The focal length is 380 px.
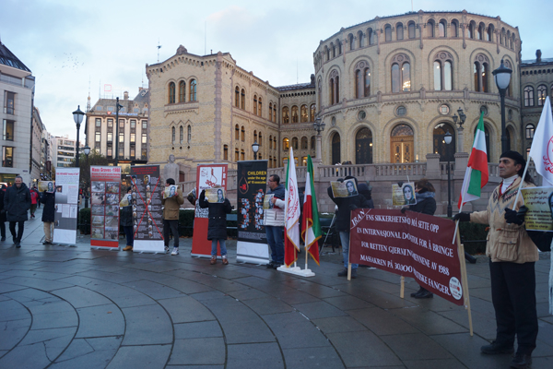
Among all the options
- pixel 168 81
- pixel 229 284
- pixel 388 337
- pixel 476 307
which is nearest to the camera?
pixel 388 337

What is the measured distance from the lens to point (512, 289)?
147 inches

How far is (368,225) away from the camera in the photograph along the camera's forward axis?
6.82 metres

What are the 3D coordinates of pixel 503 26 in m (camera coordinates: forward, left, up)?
(33.72, -20.34, 14.15)

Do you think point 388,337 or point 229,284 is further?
point 229,284

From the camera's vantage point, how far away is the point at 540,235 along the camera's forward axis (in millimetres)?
3365

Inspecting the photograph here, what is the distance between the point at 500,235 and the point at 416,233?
5.95 ft

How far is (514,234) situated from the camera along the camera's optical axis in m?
3.71

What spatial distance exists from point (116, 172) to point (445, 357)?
33.7 ft

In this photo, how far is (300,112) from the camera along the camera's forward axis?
156 ft

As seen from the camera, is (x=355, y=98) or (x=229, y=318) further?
(x=355, y=98)

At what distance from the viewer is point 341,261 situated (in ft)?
30.7

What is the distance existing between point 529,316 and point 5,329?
576 centimetres

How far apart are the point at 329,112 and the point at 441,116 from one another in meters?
10.4

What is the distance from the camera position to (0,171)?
1702 inches

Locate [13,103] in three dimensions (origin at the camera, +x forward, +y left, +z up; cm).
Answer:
(4559, 3185, 976)

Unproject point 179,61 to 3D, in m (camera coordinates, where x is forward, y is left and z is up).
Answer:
(38.62, 9.97, 12.62)

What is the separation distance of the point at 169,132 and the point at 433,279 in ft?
122

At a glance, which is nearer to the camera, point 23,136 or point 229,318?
point 229,318

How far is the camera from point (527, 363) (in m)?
3.49

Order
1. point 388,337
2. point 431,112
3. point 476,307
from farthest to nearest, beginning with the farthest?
point 431,112 → point 476,307 → point 388,337

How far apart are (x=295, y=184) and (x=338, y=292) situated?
2.59 m

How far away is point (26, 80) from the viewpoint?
47.8 m
